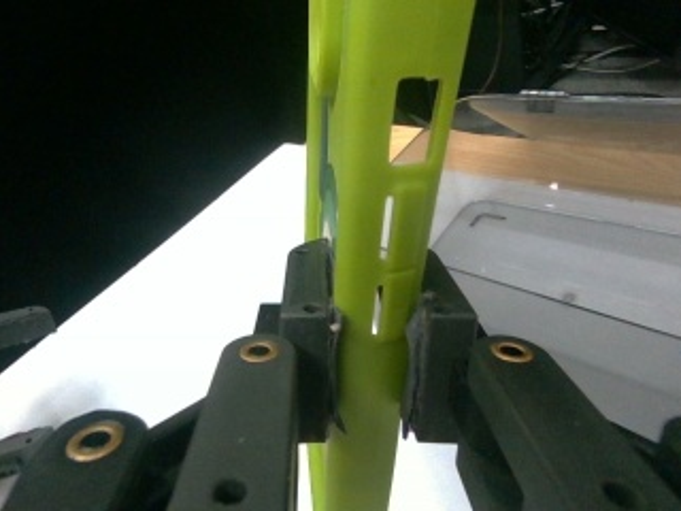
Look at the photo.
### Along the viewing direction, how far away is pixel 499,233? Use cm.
38.2cm

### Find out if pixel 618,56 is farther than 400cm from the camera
No

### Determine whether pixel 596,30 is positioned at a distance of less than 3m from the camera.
Yes

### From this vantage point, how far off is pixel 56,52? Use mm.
784mm

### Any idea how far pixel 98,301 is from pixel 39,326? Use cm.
16.9cm

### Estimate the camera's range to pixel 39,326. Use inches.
12.2in

